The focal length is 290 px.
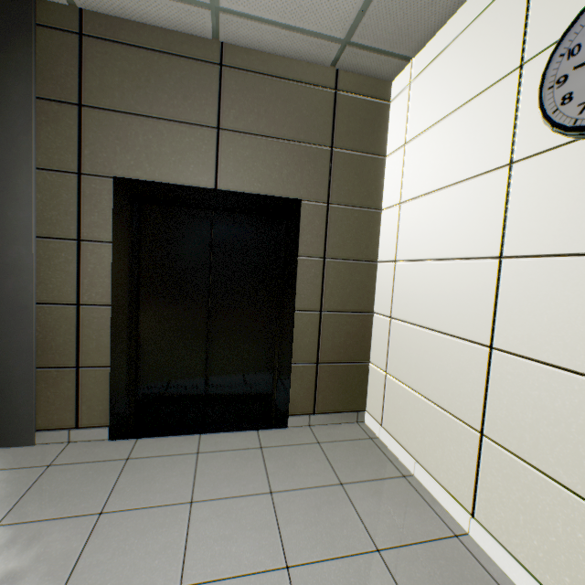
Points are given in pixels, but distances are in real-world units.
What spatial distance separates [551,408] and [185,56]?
3.30 metres

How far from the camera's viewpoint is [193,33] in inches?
90.8

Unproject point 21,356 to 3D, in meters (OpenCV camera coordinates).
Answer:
(-2.04, 0.49, 2.20)

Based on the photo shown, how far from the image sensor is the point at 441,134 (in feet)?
6.85

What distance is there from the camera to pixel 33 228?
215cm

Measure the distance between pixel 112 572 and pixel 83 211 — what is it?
2.26 metres

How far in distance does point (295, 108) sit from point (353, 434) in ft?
9.77

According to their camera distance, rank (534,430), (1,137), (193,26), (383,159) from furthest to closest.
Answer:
(383,159)
(193,26)
(1,137)
(534,430)

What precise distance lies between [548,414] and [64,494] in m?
2.73

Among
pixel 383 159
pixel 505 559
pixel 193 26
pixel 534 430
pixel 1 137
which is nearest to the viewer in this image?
pixel 534 430

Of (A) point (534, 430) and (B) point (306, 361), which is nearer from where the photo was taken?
(A) point (534, 430)

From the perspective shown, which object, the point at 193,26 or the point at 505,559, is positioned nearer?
the point at 505,559

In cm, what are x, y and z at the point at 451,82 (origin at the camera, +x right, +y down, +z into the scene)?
(109, -144, 201)

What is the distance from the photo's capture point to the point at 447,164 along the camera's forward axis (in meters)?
2.02

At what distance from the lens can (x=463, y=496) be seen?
69.7 inches

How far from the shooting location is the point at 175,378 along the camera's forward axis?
2.62 meters

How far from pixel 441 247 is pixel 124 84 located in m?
2.66

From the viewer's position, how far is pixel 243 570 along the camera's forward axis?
1.42m

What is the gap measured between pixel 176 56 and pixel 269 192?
124cm

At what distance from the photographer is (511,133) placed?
5.15ft

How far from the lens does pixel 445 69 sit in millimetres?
2070

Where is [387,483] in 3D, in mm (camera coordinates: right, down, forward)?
(674, 1364, 2084)

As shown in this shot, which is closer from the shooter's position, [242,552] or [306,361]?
[242,552]
